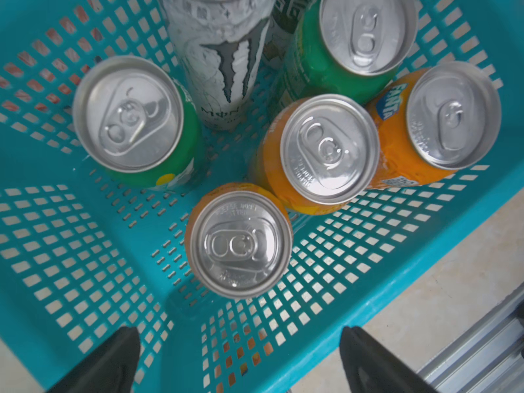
Projected onto the approach axis, the distance from the fingertips to the orange can at 436,112 comes to 0.063m.
The distance from the fingertips to the teal basket at 58,247 is 0.153m.
Distance from the claw tips to the silver-white Monster can at 217,31 is estimated at 0.117m.
